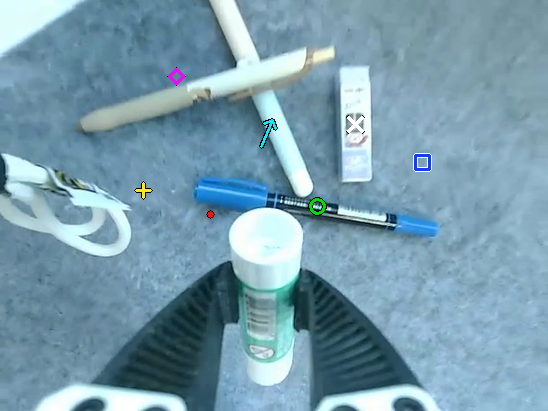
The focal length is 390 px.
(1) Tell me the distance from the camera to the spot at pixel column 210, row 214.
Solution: around 0.222 meters
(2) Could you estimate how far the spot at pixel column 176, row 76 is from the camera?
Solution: around 0.213 meters
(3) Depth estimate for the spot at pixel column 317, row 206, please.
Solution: around 0.217 meters
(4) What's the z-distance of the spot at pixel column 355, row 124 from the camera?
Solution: around 0.207 meters
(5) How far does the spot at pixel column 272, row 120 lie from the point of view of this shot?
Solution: around 0.210 meters
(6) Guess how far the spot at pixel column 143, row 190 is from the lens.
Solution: around 0.218 meters
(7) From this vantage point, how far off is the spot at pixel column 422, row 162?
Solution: around 0.226 meters
